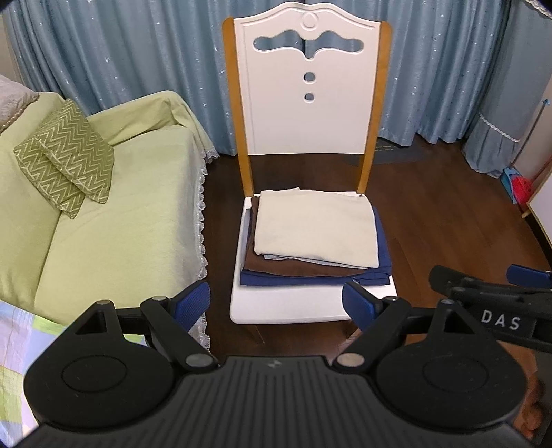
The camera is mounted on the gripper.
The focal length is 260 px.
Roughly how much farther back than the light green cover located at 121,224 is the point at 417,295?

24.1 cm.

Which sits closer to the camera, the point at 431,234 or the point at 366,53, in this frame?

The point at 366,53.

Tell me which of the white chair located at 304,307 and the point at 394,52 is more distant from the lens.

The point at 394,52.

